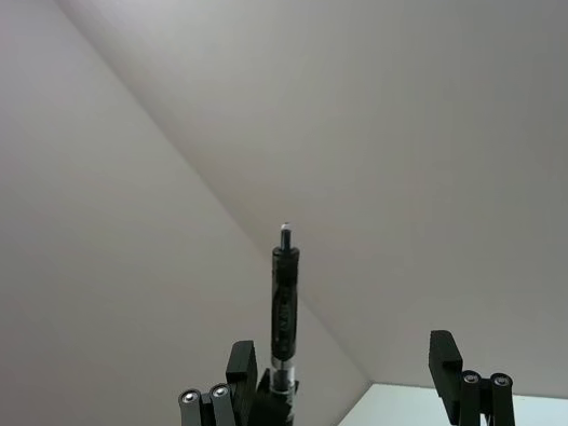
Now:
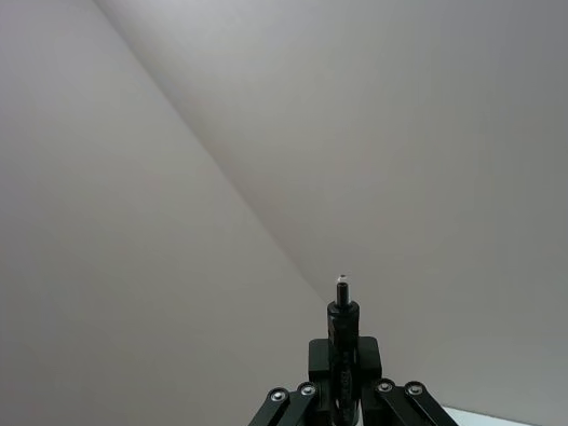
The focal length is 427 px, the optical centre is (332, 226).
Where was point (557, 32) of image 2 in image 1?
[484, 11]
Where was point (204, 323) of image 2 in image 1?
[183, 320]
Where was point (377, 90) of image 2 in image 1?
[334, 76]
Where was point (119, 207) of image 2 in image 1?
[93, 209]
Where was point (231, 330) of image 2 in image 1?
[210, 326]
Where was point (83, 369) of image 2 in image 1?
[62, 370]
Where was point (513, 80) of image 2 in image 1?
[451, 57]
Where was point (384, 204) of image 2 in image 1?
[349, 188]
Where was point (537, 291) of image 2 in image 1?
[491, 258]
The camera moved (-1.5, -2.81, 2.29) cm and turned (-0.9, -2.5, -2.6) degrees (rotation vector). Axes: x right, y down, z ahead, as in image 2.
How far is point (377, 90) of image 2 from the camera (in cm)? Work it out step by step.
Match in image 1: (334, 76)
Lens distortion: small
Corrected for the turn = (334, 76) rotated by (0.9, 2.5, 2.6) degrees = (360, 69)
Parallax in y = 69 − 90 = -21 px
Pixels from centre = 69 − 226 = -157 px
Depth = (focal length × move down − pixels from centre × move ahead) / parallax = (427 × (-2.81) − (-157) × 2.29) / (-21) = (-1199.87 − (-359.53)) / (-21) = -840.34 / (-21) = 40.0 cm
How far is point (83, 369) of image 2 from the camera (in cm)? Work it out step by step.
Match in image 1: (62, 370)
Lens distortion: small
Corrected for the turn = (62, 370) rotated by (0.9, 2.5, 2.6) degrees = (83, 347)
Parallax in y = 347 − 369 = -22 px
Pixels from centre = 347 − 226 = 121 px
Depth = (focal length × move down − pixels from centre × move ahead) / parallax = (427 × (-2.81) − 121 × 2.29) / (-22) = (-1199.87 − 277.09) / (-22) = -1476.96 / (-22) = 67.1 cm
